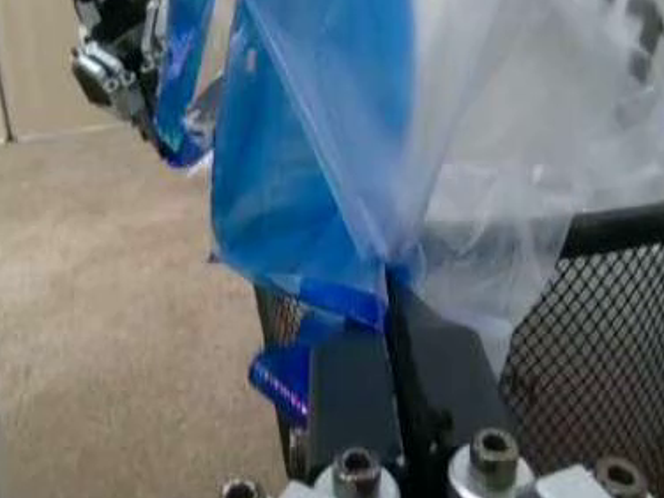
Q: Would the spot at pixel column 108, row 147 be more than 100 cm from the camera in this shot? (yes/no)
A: Yes
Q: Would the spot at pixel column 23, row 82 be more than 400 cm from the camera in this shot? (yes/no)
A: No
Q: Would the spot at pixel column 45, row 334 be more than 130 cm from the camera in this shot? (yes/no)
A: No
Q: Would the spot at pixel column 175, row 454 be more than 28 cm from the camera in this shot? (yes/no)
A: Yes
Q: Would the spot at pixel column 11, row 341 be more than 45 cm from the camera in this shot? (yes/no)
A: Yes
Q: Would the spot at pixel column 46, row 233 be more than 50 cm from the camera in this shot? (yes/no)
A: Yes
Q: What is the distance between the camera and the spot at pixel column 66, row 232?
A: 117.8 cm
